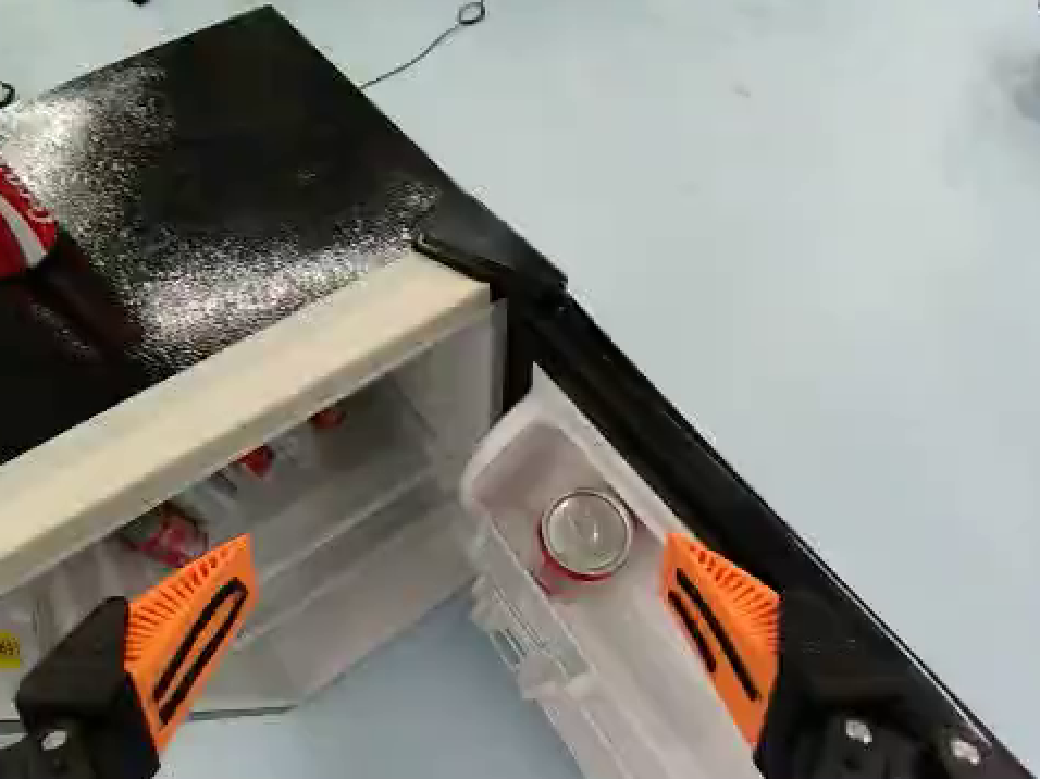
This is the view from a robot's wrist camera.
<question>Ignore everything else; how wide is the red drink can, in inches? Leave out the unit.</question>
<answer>2.1</answer>
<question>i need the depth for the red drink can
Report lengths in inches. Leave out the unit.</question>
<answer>11.8</answer>
